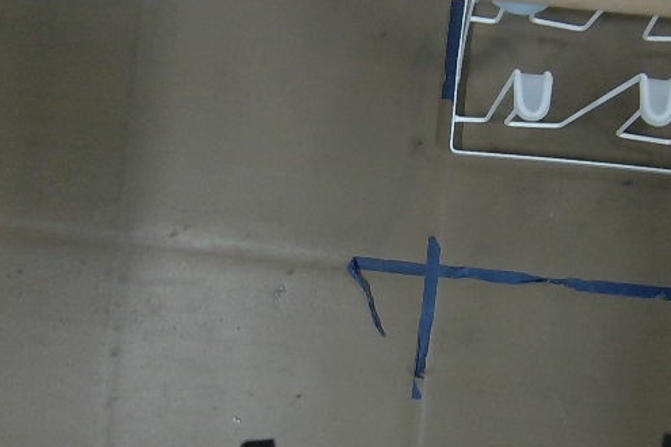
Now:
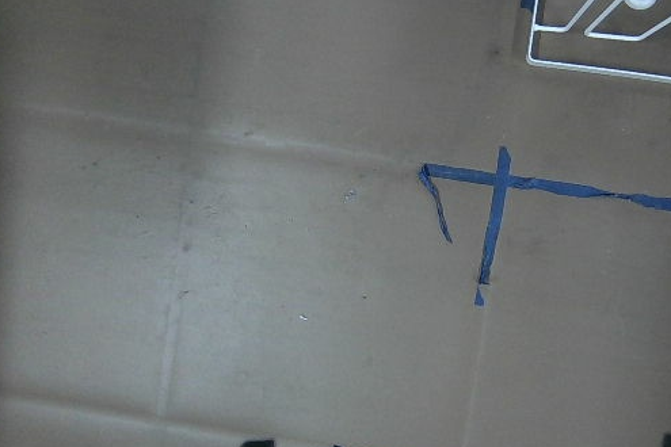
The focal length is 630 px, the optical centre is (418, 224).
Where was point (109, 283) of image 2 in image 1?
[36, 393]
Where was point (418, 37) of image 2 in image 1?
[341, 131]
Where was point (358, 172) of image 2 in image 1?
[287, 269]
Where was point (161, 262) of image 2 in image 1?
[89, 369]
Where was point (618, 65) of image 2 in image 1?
[542, 152]
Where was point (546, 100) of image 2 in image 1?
[473, 189]
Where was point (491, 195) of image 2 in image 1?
[422, 286]
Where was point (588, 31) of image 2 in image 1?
[508, 121]
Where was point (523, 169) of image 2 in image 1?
[454, 259]
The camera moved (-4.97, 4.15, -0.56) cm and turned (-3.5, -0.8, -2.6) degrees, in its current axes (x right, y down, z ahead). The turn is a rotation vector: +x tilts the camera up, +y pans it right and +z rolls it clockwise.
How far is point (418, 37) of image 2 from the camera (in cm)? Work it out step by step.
In image 1: (341, 131)
Lens distortion: small
Corrected for the turn = (341, 131) rotated by (3.5, 0.8, 2.6) degrees = (354, 88)
Shift in x = 354 − 418 = -64 px
Pixels from centre = 354 − 418 = -64 px
Depth = (focal length × move right − pixels from centre × move ahead) / shift = (630 × (-4.97) − (-64) × (-0.56)) / (-64) = (-3131.1 − 35.84) / (-64) = -3166.94 / (-64) = 49.5 cm
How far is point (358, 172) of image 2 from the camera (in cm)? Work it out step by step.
In image 1: (287, 269)
Lens distortion: small
Corrected for the turn = (287, 269) rotated by (3.5, 0.8, 2.6) degrees = (295, 225)
Shift in x = 295 − 358 = -63 px
Pixels from centre = 295 − 418 = -123 px
Depth = (focal length × move right − pixels from centre × move ahead) / shift = (630 × (-4.97) − (-123) × (-0.56)) / (-63) = (-3131.1 − 68.88) / (-63) = -3199.98 / (-63) = 50.8 cm
